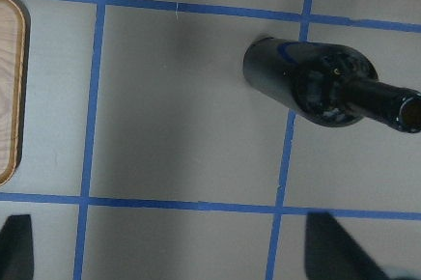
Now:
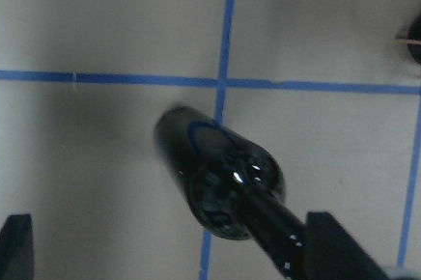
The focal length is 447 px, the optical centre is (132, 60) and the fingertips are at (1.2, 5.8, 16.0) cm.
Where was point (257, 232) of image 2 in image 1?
[364, 104]
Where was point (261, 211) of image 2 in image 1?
[365, 90]
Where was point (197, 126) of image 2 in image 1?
[288, 44]
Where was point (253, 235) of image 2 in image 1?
[361, 107]
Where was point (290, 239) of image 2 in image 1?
[397, 98]
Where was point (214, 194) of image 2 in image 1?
[318, 87]
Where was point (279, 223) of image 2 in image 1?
[385, 92]
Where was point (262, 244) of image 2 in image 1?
[370, 112]
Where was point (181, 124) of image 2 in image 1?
[270, 47]
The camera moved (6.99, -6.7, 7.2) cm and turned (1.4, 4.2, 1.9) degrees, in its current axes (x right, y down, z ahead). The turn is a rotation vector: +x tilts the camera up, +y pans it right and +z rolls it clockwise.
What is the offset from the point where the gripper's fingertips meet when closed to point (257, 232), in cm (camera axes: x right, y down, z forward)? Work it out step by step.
In image 1: (364, 104)
Lens distortion: small
Without the rotation = (364, 104) rotated by (-1.4, -4.2, -1.9) degrees = (326, 106)
Shift in y = 106 − 232 = -126 px
Pixels from centre = 106 − 60 = 46 px
Depth = (focal length × move down − pixels from centre × move ahead) / shift = (447 × (-6.7) − 46 × 7.2) / (-126) = (-2994.9 − 331.2) / (-126) = -3326.1 / (-126) = 26.4 cm
Right of the camera = (x − centre x) × depth / focal length = (257 − 132) × 26.4 / 447 = 7.4 cm
Down from the camera = (y − centre y) × depth / focal length = (232 − 60) × 26.4 / 447 = 10.2 cm
From the fingertips = (right, down, depth) − fingertips = (7.4, 10.2, 26.4) − (1.2, 5.8, 16.0) = (6.2, 4.4, 10.4) cm
Between the fingers? no
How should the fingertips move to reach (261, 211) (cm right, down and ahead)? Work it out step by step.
In image 1: (365, 90)
Lens distortion: small
Without the rotation = (365, 90) rotated by (-1.4, -4.2, -1.9) degrees = (326, 93)
Shift in y = 93 − 211 = -118 px
Pixels from centre = 93 − 60 = 33 px
Depth = (focal length × move down − pixels from centre × move ahead) / shift = (447 × (-6.7) − 33 × 7.2) / (-118) = (-2994.9 − 237.6) / (-118) = -3232.5 / (-118) = 27.4 cm
Right of the camera = (x − centre x) × depth / focal length = (261 − 132) × 27.4 / 447 = 7.9 cm
Down from the camera = (y − centre y) × depth / focal length = (211 − 60) × 27.4 / 447 = 9.3 cm
From the fingertips = (right, down, depth) − fingertips = (7.9, 9.3, 27.4) − (1.2, 5.8, 16.0) = (6.7, 3.5, 11.4) cm
Between the fingers? no
